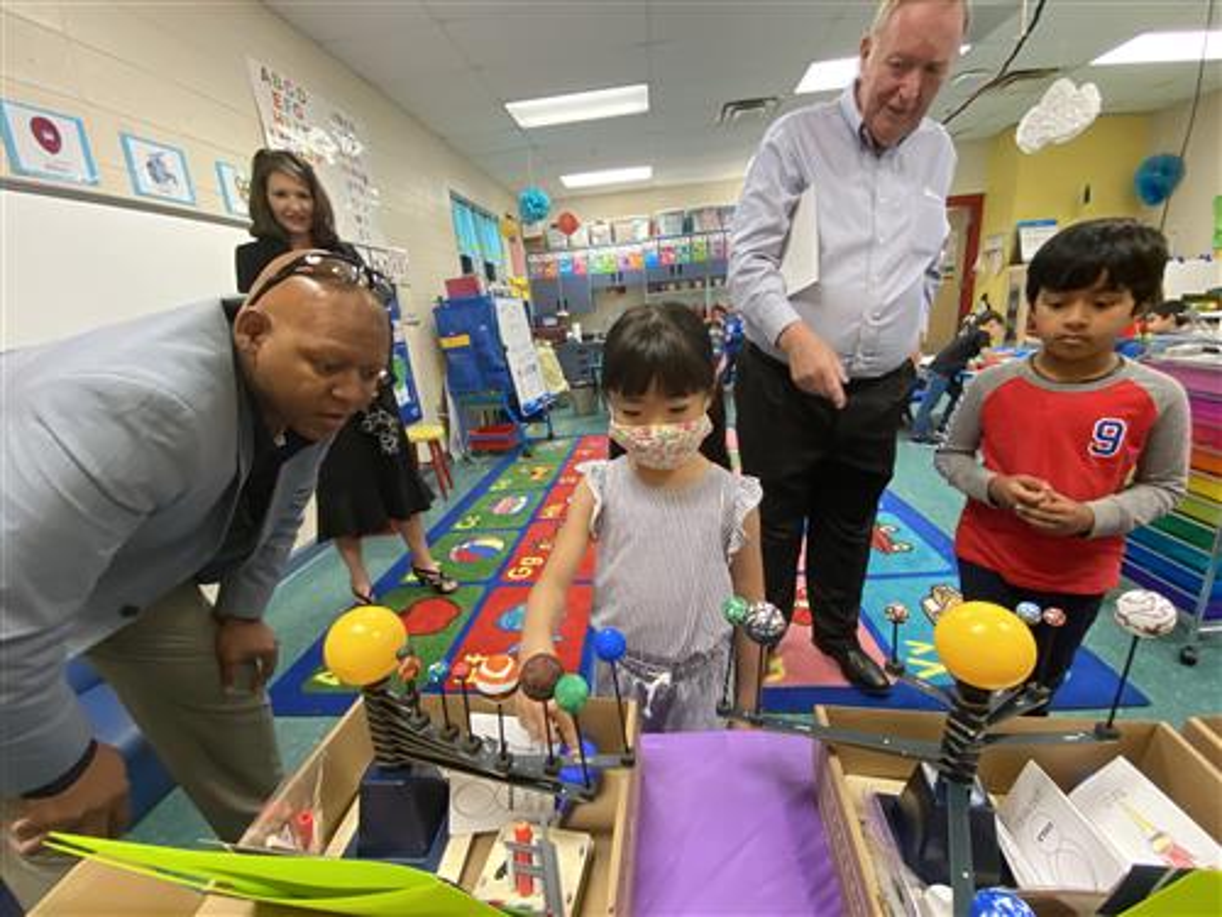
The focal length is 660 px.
Give me the direct distance from the white face mask at (663, 441) to the girl wearing face mask at (656, 534). Report lengths in inches. Format: JSON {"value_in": 6}
Distance of the man's eyeglasses from the lens (inches)? Format: JSON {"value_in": 28}
Q: distance between the man's eyeglasses at (331, 272) and the boy in red shirt at (1066, 441) (inches)? Format: JSON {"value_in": 39}
I want to know how far the boy in red shirt is from the camera. Report lengths in inches. Format: JSON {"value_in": 37}
